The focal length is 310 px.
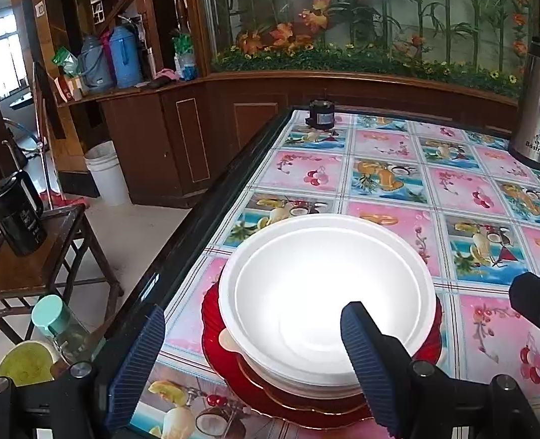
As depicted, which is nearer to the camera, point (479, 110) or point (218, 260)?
point (218, 260)

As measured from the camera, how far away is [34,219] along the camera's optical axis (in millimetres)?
815

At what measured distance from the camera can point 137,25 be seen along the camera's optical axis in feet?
4.62

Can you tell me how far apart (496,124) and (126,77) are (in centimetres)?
192.6

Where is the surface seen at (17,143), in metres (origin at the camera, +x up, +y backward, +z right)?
(0.975, -2.817, -3.112)

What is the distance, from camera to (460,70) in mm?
1149

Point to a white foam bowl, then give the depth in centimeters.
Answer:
(327, 293), 25.0 centimeters

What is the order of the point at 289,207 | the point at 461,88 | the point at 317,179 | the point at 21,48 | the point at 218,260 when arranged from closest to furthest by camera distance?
the point at 218,260
the point at 289,207
the point at 317,179
the point at 461,88
the point at 21,48

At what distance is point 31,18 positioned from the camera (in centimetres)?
125.0

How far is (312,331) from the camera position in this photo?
0.23 m

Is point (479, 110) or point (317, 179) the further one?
point (479, 110)

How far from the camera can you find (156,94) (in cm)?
137.8

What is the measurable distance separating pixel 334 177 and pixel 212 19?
4.271 ft

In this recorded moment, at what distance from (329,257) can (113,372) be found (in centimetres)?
21.0

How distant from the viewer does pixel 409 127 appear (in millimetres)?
671

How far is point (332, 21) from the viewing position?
1.20 metres

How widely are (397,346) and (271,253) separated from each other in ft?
0.55

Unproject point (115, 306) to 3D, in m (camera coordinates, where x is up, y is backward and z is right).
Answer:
(-0.374, -1.173, -0.658)
